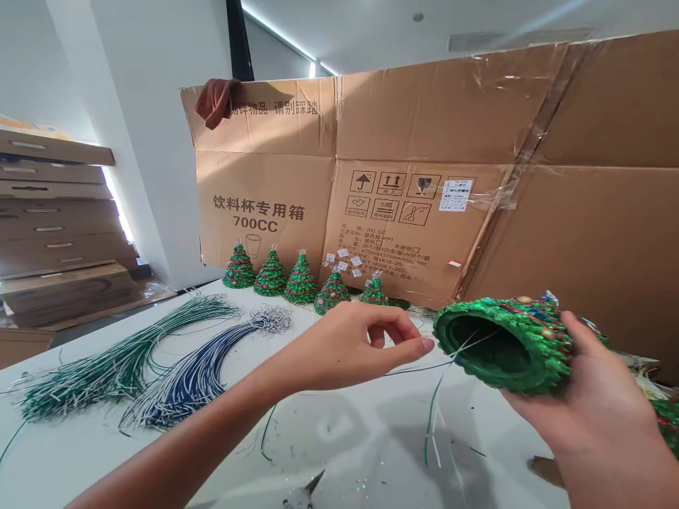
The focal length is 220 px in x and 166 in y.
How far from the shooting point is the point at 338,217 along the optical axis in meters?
0.60

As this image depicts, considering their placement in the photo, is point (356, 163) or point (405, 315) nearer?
point (405, 315)

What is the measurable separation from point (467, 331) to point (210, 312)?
1.793 ft

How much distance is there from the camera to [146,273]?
2.05m

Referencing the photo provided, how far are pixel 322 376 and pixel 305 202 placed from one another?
0.57m

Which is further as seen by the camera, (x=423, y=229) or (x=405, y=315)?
(x=423, y=229)

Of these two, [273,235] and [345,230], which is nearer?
[345,230]

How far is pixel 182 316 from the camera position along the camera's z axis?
20.24 inches

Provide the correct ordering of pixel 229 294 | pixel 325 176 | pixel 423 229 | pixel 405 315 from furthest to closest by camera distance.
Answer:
pixel 229 294, pixel 325 176, pixel 423 229, pixel 405 315

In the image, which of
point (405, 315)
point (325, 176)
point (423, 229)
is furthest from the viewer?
point (325, 176)

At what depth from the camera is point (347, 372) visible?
167 mm

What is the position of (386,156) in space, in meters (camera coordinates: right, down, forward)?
(0.106, -0.287, 0.494)

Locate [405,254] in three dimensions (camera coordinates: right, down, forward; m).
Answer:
(0.165, 0.000, 0.547)

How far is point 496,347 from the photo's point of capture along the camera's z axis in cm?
23.0

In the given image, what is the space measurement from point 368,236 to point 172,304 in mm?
564

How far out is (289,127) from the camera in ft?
1.80

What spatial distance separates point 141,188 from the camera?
1.33m

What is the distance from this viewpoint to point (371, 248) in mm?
585

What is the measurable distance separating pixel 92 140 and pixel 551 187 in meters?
2.23

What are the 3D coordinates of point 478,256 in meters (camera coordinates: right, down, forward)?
(0.311, 0.006, 0.493)

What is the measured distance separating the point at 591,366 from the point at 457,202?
395mm

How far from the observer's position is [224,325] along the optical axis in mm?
532

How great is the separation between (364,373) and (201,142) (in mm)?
845
